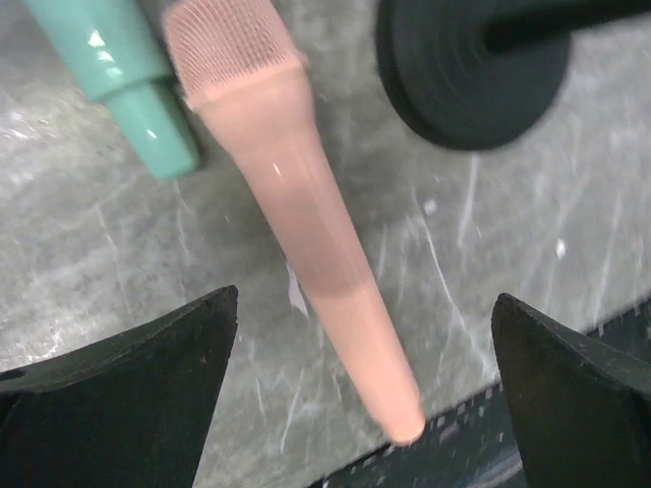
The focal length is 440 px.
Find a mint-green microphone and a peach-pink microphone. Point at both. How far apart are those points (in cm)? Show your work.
Mint-green microphone: pixel (96, 29), depth ≈ 14.6 cm
Peach-pink microphone: pixel (237, 56), depth ≈ 15.1 cm
Offset in the image plane ≈ 4.7 cm
Depth offset = 15.1 - 14.6 = 0.5 cm
Distance = sqrt(offset in the image plane^2 + depth offset^2) = sqrt(4.7^2 + 0.5^2) = 4.7 cm
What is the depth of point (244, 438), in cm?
23.5
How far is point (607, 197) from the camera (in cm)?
30.0
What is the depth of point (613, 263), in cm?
31.8
